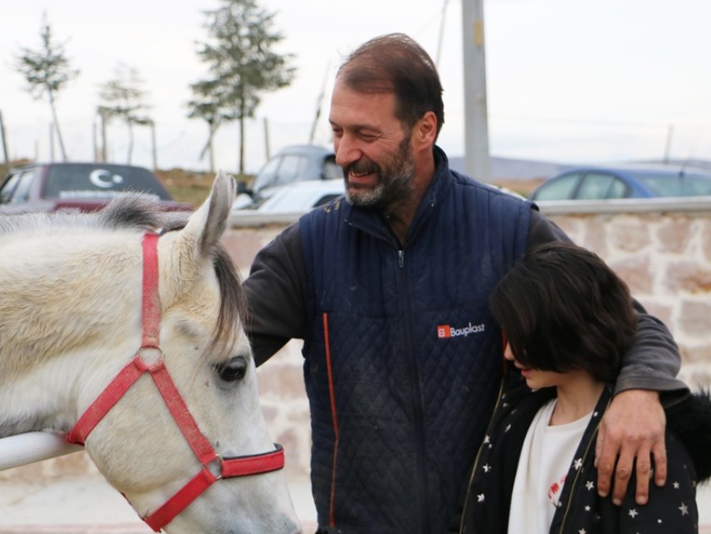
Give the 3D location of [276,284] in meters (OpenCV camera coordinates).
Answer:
(-0.20, 0.04, 2.25)

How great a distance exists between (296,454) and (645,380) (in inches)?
141

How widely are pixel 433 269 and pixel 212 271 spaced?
557 mm

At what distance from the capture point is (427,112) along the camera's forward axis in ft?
7.12

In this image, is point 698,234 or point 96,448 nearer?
point 96,448

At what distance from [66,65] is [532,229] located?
2586 cm

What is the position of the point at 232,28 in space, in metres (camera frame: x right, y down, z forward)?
(-3.48, -6.76, 25.74)

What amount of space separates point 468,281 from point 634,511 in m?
0.63

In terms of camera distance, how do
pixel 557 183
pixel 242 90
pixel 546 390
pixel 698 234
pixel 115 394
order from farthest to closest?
1. pixel 242 90
2. pixel 557 183
3. pixel 698 234
4. pixel 546 390
5. pixel 115 394

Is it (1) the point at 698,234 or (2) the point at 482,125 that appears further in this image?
(2) the point at 482,125

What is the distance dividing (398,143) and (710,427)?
2.98 feet

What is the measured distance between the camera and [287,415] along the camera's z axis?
202 inches

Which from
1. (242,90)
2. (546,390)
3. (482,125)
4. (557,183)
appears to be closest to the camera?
(546,390)

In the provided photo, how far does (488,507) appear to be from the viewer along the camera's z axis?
6.38 feet

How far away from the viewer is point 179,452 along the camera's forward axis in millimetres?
1775

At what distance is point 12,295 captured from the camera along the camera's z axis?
5.69 ft

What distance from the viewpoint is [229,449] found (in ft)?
5.97

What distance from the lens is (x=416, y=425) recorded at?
2.10m

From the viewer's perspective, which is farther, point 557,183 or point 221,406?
point 557,183

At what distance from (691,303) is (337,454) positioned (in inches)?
134

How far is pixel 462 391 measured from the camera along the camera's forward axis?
2.09 metres

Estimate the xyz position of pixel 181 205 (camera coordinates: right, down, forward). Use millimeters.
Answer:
(-764, -269, 3965)

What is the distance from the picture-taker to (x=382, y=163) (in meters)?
2.12
